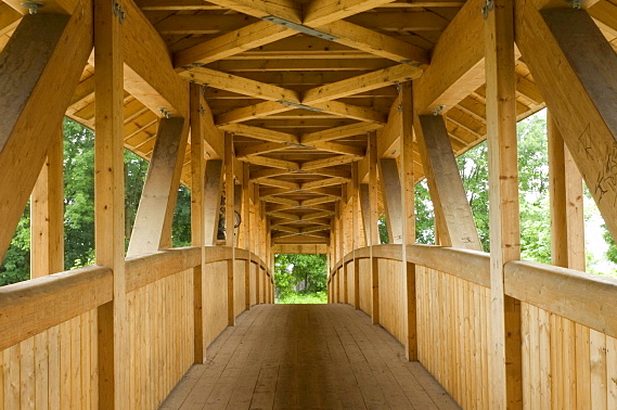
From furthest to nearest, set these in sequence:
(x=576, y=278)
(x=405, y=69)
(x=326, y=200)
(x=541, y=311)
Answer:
(x=326, y=200) → (x=405, y=69) → (x=541, y=311) → (x=576, y=278)

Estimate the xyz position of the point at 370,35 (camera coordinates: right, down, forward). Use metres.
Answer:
(0.50, -1.38, 5.90)

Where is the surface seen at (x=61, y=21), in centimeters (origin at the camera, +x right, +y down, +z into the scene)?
(-116, -86, 340)

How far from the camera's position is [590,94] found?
2823 millimetres

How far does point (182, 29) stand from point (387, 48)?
1.70m

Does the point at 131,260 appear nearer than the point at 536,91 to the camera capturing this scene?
Yes

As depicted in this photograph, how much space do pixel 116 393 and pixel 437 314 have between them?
3.01 meters

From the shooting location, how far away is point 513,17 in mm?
3892

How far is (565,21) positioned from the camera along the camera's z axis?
332cm

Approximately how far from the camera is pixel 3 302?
231 centimetres

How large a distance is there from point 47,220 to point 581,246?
11.4 feet

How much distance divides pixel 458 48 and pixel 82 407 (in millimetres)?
3621

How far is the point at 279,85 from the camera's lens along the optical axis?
318 inches

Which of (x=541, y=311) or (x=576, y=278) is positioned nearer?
(x=576, y=278)

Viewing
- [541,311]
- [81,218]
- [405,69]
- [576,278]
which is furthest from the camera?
[81,218]

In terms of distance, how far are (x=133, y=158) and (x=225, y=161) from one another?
1934 cm

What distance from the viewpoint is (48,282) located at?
2855 mm

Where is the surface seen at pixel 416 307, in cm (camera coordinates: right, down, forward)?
(106, 100, 693)

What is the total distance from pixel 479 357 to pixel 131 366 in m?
2.15

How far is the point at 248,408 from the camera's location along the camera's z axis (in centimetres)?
505

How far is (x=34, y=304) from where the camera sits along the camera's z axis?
258 cm

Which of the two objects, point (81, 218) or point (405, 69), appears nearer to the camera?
point (405, 69)

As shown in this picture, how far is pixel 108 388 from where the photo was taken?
143 inches
